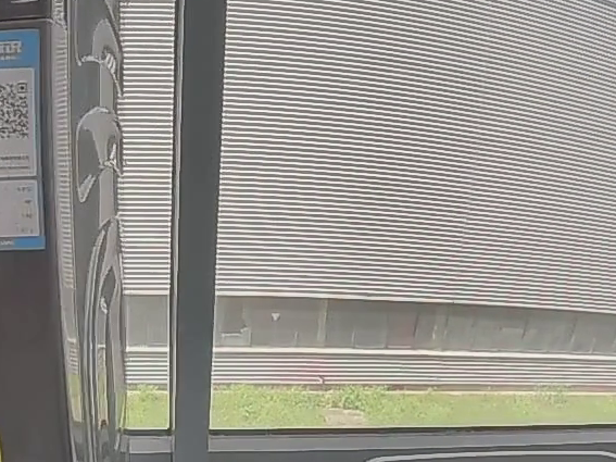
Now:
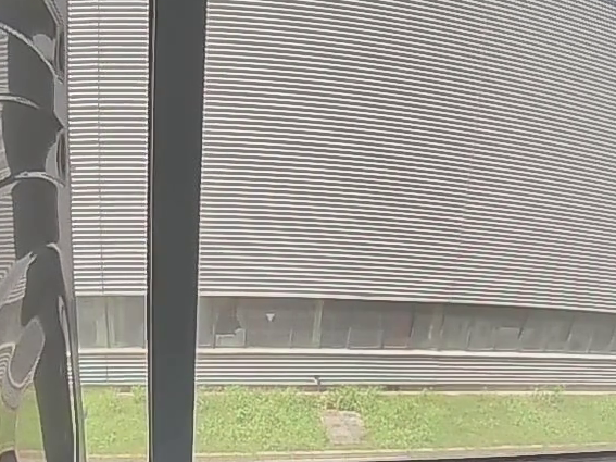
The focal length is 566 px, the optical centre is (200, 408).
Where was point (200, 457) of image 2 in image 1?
[216, 424]
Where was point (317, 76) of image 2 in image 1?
[318, 88]
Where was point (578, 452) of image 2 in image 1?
[559, 425]
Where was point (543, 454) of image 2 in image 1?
[526, 426]
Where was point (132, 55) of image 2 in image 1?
[160, 70]
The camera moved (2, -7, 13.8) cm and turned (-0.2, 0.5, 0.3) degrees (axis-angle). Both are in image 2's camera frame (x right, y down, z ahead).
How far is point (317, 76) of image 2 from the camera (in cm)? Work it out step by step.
Same point in image 1: (318, 88)
Lens distortion: too large to triangulate
Estimated depth: about 80.4 cm
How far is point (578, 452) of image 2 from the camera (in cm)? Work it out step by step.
Same point in image 1: (559, 425)
Lens distortion: too large to triangulate
Estimated depth: about 119.8 cm
